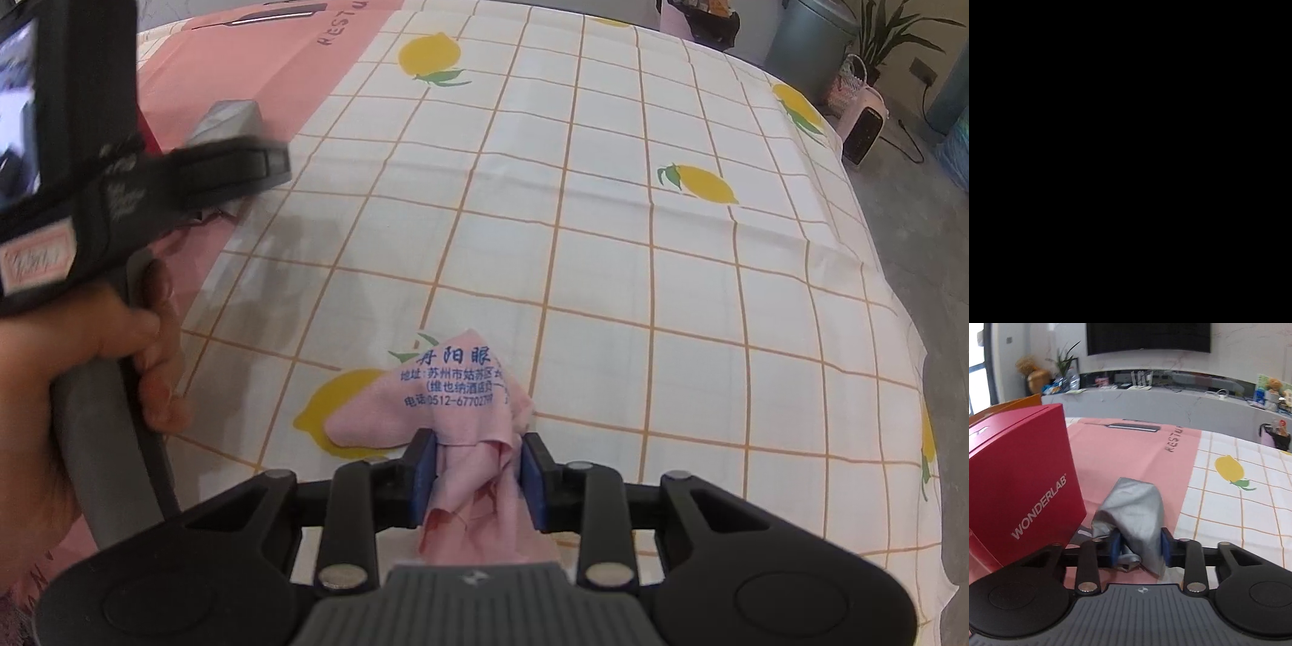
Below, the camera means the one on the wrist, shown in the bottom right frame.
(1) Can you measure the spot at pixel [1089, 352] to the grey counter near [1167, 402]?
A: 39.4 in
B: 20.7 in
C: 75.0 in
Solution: A
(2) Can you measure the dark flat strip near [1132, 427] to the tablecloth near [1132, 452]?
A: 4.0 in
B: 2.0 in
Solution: A
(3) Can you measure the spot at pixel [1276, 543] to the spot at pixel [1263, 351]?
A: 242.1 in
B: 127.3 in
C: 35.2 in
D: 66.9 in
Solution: D
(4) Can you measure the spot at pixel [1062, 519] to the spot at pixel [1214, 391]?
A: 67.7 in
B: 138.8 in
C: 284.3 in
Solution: A
